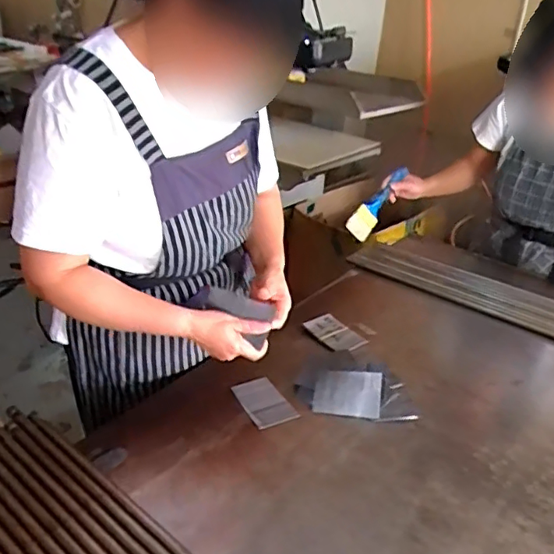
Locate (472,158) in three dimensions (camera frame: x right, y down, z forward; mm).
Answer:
(518, -313, 1453)

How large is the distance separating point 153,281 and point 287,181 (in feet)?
2.954

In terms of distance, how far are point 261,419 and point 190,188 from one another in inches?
14.76

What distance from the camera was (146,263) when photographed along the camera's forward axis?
836mm

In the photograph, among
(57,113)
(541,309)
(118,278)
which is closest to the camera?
(57,113)

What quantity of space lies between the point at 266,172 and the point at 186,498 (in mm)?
565

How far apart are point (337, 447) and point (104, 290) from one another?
1.377 ft

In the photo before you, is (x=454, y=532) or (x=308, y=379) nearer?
(x=454, y=532)

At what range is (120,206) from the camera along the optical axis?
0.788 metres

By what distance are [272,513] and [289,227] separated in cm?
143.5

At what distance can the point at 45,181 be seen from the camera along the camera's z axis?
720 mm

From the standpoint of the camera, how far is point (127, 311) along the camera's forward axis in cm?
80.5

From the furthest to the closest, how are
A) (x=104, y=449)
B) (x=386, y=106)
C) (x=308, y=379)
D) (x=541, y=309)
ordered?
(x=386, y=106), (x=541, y=309), (x=308, y=379), (x=104, y=449)

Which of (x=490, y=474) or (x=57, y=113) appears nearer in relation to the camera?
(x=57, y=113)

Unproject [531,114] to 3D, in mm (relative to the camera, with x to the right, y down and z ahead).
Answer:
(608, -390, 1316)

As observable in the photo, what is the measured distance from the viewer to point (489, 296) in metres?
1.300

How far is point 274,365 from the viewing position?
3.211 ft

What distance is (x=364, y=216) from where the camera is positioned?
4.617 ft

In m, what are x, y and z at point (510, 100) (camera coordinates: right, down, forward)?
(0.568, -0.427, 1.335)

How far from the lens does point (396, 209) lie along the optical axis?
2140mm

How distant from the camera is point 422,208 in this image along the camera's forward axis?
2166 mm

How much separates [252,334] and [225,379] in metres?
0.147

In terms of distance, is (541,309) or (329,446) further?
(541,309)
